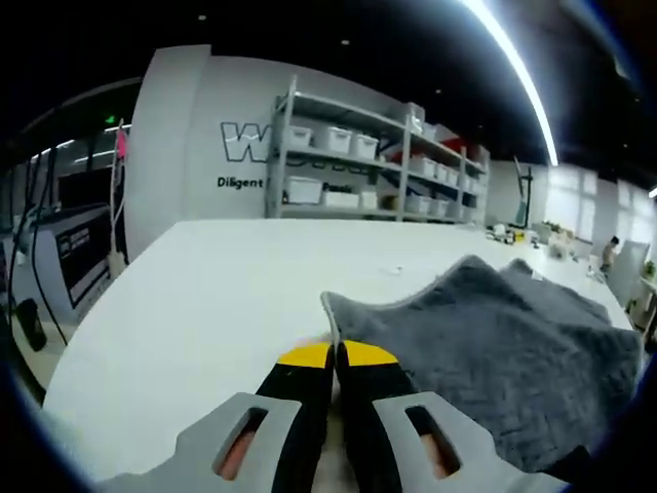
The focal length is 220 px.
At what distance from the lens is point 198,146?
185.8 cm

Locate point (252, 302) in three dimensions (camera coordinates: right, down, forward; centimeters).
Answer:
(-9.3, 6.6, 23.7)

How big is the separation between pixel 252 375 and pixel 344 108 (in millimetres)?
2457

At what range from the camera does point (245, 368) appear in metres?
0.14

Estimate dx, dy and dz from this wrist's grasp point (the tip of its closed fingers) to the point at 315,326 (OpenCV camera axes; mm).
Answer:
(-13, 28, 79)

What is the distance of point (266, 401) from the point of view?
6.2 cm

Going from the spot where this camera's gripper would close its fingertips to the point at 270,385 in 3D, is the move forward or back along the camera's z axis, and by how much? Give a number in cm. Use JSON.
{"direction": "back", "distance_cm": 5.2}

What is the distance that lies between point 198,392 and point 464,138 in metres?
5.69

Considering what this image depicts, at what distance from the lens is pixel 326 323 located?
20.4cm

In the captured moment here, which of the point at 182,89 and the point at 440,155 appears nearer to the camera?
the point at 182,89

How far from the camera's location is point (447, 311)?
0.692 ft

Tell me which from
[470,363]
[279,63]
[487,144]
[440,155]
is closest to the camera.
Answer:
[470,363]

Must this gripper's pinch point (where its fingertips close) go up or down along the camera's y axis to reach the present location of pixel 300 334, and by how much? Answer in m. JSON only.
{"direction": "down", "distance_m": 0.033}

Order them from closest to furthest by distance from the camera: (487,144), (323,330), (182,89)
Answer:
(323,330) < (182,89) < (487,144)

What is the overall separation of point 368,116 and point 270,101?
1.19m

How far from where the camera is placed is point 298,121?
2.35 meters

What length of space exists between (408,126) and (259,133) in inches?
74.59

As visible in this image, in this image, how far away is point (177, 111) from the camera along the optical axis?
1.57 m

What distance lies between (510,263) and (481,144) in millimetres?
5440

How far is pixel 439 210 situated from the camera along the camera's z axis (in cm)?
337.0

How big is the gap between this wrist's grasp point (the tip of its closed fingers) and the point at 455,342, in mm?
128

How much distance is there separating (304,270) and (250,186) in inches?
89.67

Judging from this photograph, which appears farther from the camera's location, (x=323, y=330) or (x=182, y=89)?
(x=182, y=89)

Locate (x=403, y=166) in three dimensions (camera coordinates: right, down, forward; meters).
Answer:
(0.921, -1.008, 2.536)

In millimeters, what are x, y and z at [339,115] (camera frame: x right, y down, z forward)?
(90, -1557, 2263)

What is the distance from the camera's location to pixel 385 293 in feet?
0.97

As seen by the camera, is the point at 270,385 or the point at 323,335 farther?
the point at 323,335
